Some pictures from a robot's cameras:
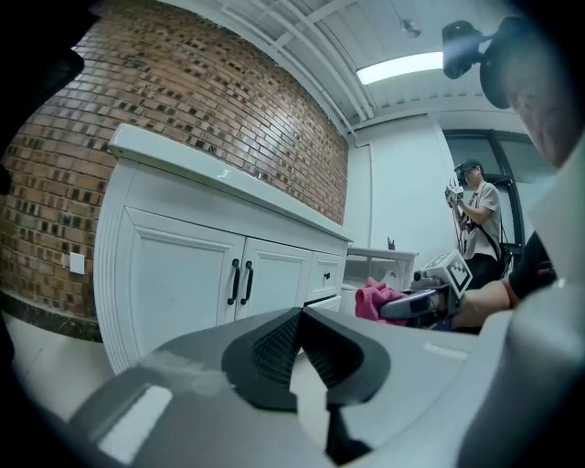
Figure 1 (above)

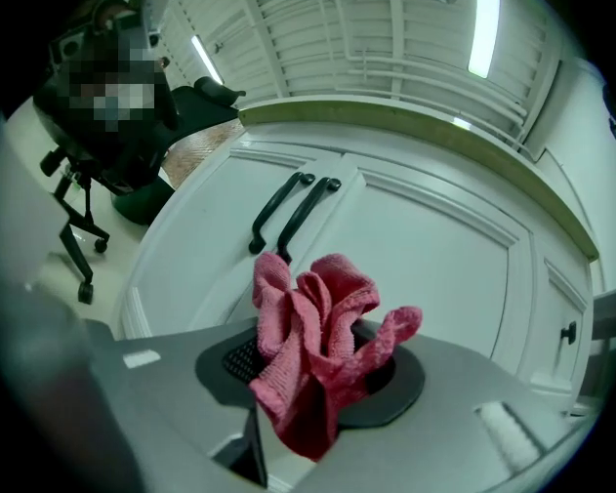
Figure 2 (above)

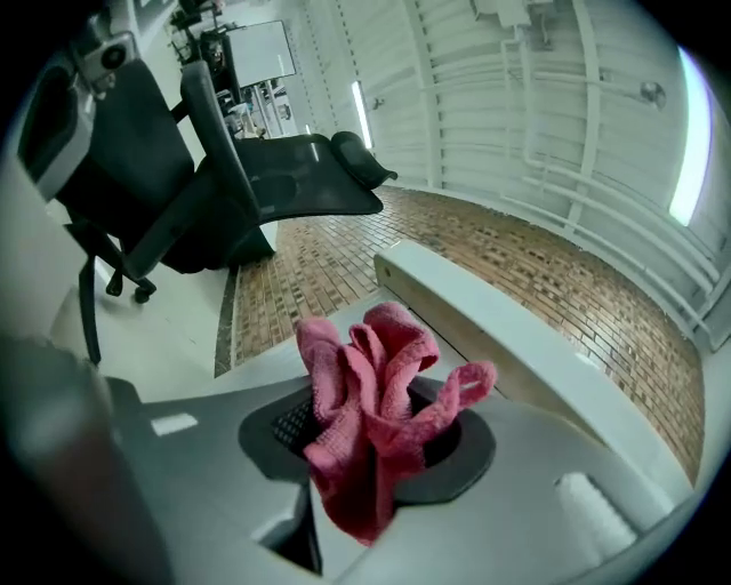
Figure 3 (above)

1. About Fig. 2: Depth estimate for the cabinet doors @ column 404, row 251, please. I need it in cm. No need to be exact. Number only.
12
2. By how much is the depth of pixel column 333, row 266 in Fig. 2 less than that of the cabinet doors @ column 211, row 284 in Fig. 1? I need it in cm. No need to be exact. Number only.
19
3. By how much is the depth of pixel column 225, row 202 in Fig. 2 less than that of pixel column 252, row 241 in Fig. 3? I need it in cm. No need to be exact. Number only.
105
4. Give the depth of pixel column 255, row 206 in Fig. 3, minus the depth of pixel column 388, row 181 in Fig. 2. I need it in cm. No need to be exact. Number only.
7
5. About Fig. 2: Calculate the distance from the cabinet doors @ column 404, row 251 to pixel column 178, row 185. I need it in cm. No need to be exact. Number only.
214
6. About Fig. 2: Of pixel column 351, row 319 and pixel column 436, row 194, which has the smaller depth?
pixel column 351, row 319
